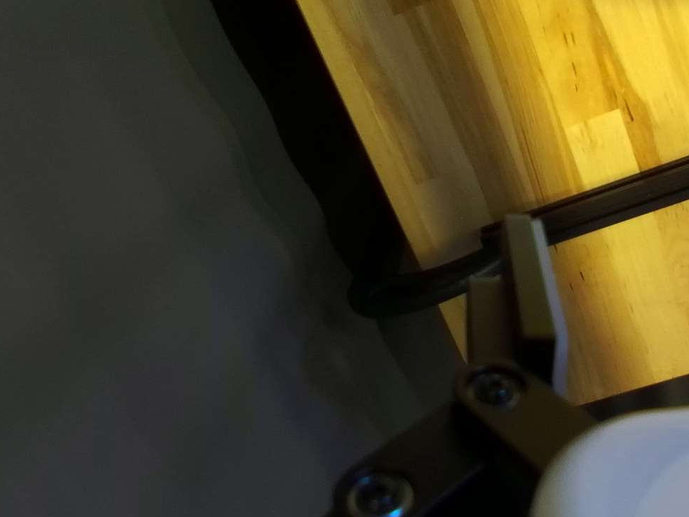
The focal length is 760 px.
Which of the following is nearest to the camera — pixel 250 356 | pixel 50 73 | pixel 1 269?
pixel 1 269

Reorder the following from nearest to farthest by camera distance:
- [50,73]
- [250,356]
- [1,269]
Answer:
[1,269] < [50,73] < [250,356]

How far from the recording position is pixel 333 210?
609 mm

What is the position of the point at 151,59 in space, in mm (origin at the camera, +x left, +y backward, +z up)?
(122, -501, 128)

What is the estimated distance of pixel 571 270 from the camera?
484 millimetres

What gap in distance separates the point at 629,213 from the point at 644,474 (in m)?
0.411

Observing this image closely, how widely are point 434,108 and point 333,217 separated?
17.8 centimetres

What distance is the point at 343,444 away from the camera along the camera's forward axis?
54.4cm

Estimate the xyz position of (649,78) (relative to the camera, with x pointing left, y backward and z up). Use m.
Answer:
(-0.179, -0.423, 0.106)

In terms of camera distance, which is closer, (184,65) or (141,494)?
(141,494)

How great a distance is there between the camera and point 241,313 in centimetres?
50.1

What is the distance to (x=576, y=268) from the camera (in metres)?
0.482

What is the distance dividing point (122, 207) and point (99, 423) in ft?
0.408

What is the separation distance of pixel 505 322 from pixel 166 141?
404 mm

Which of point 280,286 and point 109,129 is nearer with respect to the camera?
point 109,129

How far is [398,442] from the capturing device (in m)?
0.101

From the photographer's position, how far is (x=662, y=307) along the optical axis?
48.3 cm

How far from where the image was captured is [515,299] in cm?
11.5

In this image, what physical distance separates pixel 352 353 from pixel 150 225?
19.7 cm

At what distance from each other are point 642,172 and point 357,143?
192 millimetres

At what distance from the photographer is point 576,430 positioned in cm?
9.1

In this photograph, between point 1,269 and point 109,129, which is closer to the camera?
point 1,269

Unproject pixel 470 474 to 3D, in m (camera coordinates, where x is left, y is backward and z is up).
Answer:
(-0.016, -0.096, -0.028)
